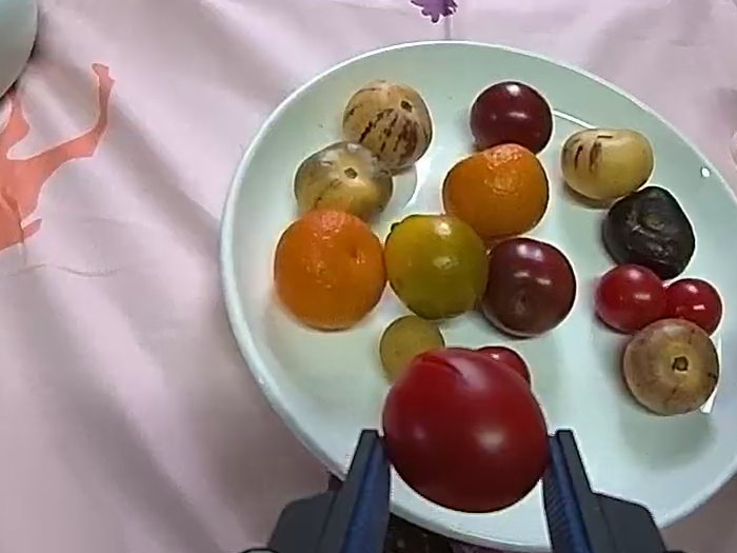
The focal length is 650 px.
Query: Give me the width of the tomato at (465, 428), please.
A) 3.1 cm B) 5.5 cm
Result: A
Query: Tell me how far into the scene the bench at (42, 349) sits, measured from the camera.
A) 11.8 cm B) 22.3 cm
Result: B
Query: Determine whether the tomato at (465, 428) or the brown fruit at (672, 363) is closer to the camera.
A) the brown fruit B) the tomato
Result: B
